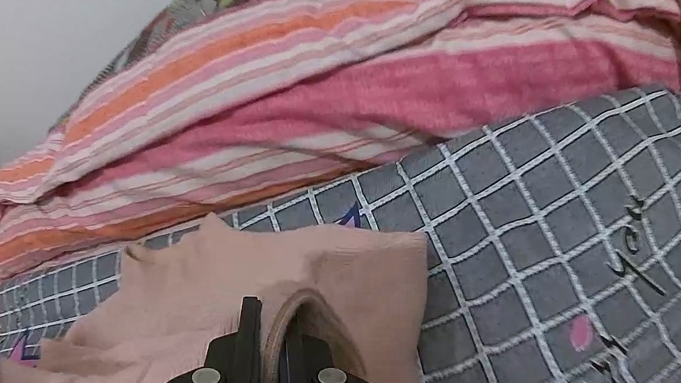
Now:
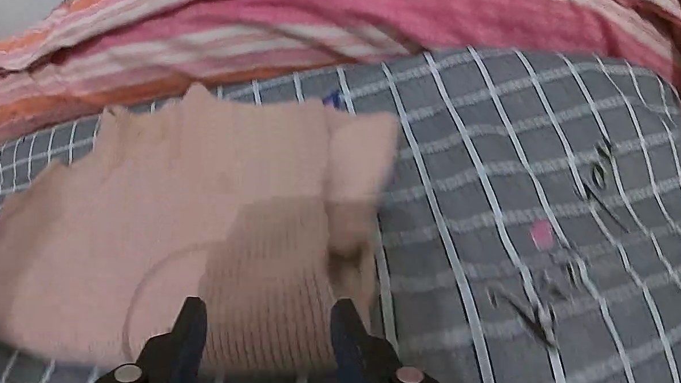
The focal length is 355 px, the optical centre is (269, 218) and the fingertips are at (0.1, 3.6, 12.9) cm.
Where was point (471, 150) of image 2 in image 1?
[502, 252]
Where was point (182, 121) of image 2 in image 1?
[203, 258]
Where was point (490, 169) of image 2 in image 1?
[523, 273]
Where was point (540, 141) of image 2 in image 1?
[569, 220]
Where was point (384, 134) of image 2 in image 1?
[412, 253]
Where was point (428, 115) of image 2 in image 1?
[453, 215]
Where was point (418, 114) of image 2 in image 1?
[442, 218]
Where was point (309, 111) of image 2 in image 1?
[331, 236]
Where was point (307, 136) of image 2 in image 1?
[333, 267]
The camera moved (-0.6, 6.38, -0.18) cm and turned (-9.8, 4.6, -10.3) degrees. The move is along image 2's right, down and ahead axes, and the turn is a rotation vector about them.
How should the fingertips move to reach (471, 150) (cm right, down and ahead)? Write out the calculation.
Same point in image 1: (502, 252)
Lens distortion: too large to triangulate
Depth ≈ 22.3 cm
Right of the camera ≈ 14.7 cm
Down from the camera ≈ -4.9 cm
From the fingertips = (right, down, depth) − fingertips = (14.7, -4.9, 22.3) − (0.1, 3.6, 12.9) = (14.6, -8.5, 9.4) cm
Between the fingers? no
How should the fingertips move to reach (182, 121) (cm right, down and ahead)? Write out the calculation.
Same point in image 1: (203, 258)
Lens distortion: too large to triangulate
Depth ≈ 33.6 cm
Right of the camera ≈ -8.6 cm
Down from the camera ≈ -9.7 cm
From the fingertips = (right, down, depth) − fingertips = (-8.6, -9.7, 33.6) − (0.1, 3.6, 12.9) = (-8.7, -13.3, 20.7) cm
Between the fingers? no
